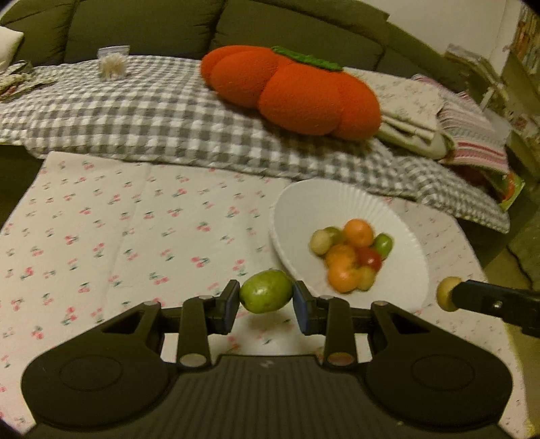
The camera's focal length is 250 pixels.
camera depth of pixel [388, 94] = 22.5 in
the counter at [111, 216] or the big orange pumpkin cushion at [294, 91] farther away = the big orange pumpkin cushion
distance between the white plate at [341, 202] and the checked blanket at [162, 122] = 11.3 in
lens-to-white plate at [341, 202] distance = 13.5 in
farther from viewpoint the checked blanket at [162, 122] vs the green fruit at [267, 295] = the checked blanket
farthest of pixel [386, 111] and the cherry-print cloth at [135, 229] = pixel [386, 111]
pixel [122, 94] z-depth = 12.9 in
